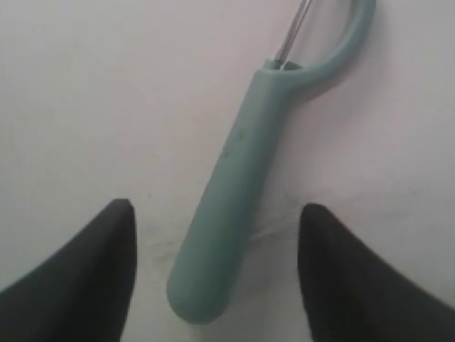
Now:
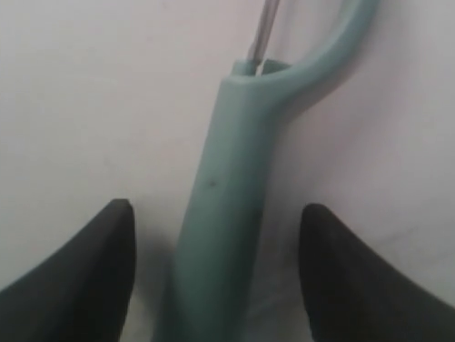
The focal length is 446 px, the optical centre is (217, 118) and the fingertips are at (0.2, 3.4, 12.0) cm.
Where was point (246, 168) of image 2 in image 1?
[266, 130]
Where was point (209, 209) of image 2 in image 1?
[236, 154]
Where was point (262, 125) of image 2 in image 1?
[280, 103]
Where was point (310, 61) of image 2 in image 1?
[318, 64]
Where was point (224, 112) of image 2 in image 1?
[255, 91]
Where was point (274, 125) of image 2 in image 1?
[287, 106]
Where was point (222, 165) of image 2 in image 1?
[249, 126]
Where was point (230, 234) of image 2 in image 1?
[249, 172]
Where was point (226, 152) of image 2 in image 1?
[253, 117]
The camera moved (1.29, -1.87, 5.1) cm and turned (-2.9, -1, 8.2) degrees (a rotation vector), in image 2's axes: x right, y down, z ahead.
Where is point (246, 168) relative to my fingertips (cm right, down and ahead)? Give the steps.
Same point in image 1: (266, 130)
Lens distortion: small
With the camera's turn undone = (266, 130) rotated by (2.9, 1, -8.2) degrees = (273, 100)
Parallax in y = 100 - 168 = -68 px
Pixels from centre = 100 - 118 = -18 px
Depth = (focal length * move down - pixels from centre * move ahead) / parallax = (446 * (-1.87) - (-18) * 5.1) / (-68) = (-834.02 - (-91.8)) / (-68) = -742.22 / (-68) = 10.9 cm
Right of the camera = (x - centre x) * depth / focal length = (246 - 217) * 10.9 / 446 = 0.7 cm
Down from the camera = (y - centre y) * depth / focal length = (168 - 118) * 10.9 / 446 = 1.2 cm
From the fingertips = (right, down, depth) - fingertips = (0.7, 1.2, 10.9) - (0.2, 3.4, 12.0) = (0.5, -2.2, -1.1) cm
Between the fingers? no
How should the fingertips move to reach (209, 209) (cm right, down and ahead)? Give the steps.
Same point in image 1: (236, 154)
Lens distortion: small
With the camera's turn undone = (236, 154) rotated by (2.9, 1, -8.2) degrees = (247, 128)
Parallax in y = 128 - 209 = -81 px
Pixels from centre = 128 - 118 = 10 px
Depth = (focal length * move down - pixels from centre * move ahead) / parallax = (446 * (-1.87) - 10 * 5.1) / (-81) = (-834.02 - 51) / (-81) = -885.02 / (-81) = 10.9 cm
Right of the camera = (x - centre x) * depth / focal length = (209 - 217) * 10.9 / 446 = -0.2 cm
Down from the camera = (y - centre y) * depth / focal length = (209 - 118) * 10.9 / 446 = 2.2 cm
From the fingertips = (right, down, depth) - fingertips = (-0.2, 2.2, 10.9) - (0.2, 3.4, 12.0) = (-0.4, -1.2, -1.1) cm
Between the fingers? maybe
